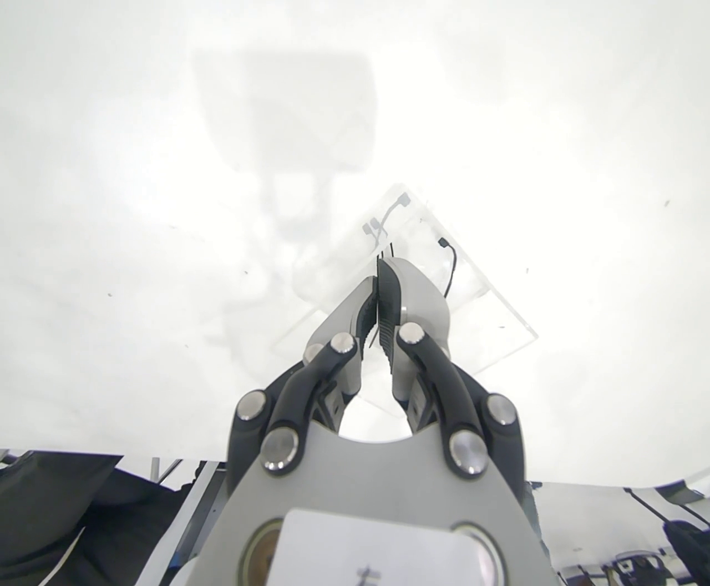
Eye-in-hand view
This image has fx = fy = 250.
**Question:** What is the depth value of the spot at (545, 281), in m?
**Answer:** 0.16 m

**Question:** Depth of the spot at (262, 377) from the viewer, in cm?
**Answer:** 19 cm

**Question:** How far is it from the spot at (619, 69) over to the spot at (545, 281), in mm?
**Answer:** 106 mm

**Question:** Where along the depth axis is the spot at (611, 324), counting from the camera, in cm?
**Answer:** 18 cm

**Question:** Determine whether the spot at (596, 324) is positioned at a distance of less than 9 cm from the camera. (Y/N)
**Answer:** N

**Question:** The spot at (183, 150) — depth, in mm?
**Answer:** 107 mm

